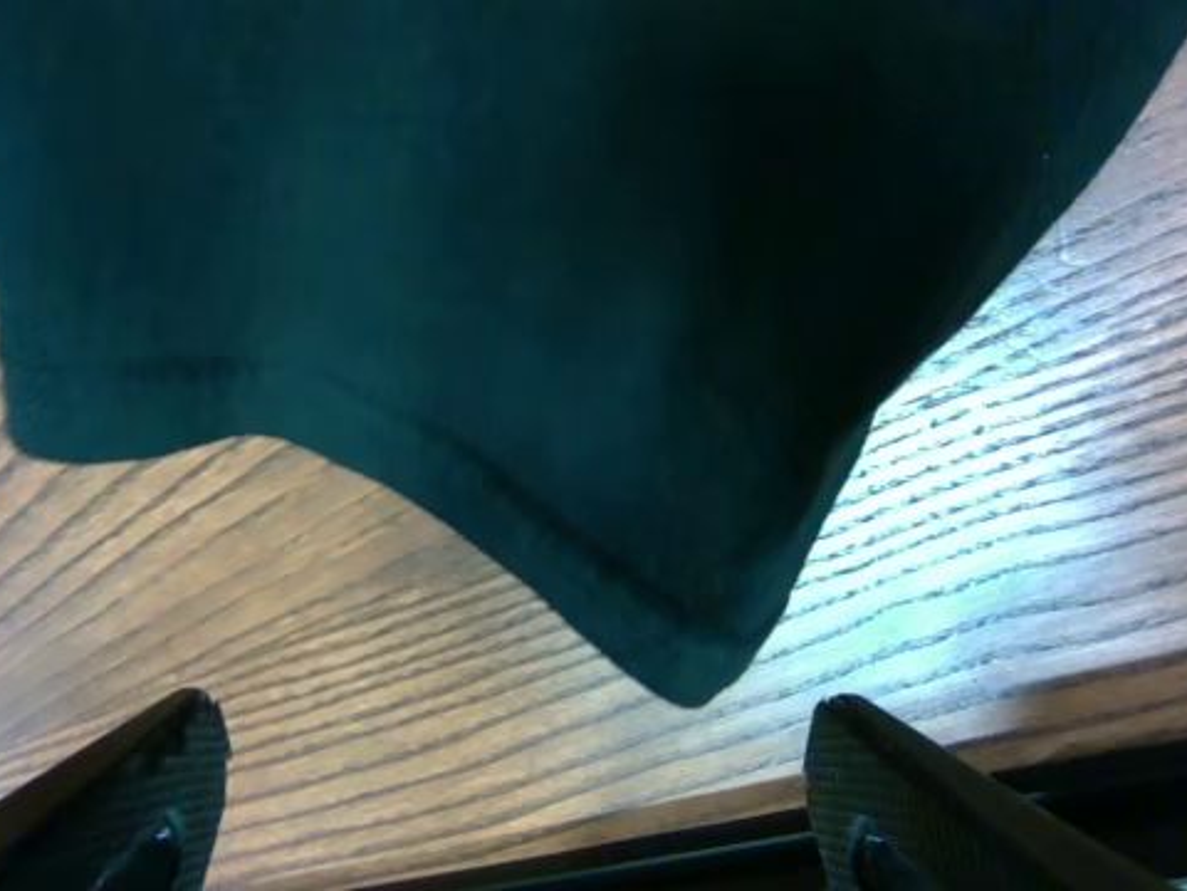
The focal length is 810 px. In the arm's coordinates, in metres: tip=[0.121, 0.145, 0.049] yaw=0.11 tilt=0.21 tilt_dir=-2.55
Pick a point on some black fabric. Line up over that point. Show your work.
Black fabric: at (540, 248)
Spot straight below the gripper: (573, 493)
Offset right in the picture ≈ -0.007 m
Offset up in the picture ≈ 0.042 m
Picture right, in the arm's axes = (cos(yaw), sin(yaw)) = (cos(0.11), sin(0.11)) = (0.994, 0.110)
Picture up, in the arm's axes = (-sin(yaw), cos(yaw)) = (-0.110, 0.994)
Move = offset right · picture right + offset up · picture up = -0.007 · (0.994, 0.110) + 0.042 · (-0.110, 0.994) = (-0.012, 0.041) m
New position = tip + move = (0.121, 0.145) + (-0.012, 0.041) = (0.109, 0.186) m
Length of the move = √((-0.012)² + 0.041²) = 0.043 m
Lined up before the move (within 0.02 m)? 0.043 ≥ 0.02, so no
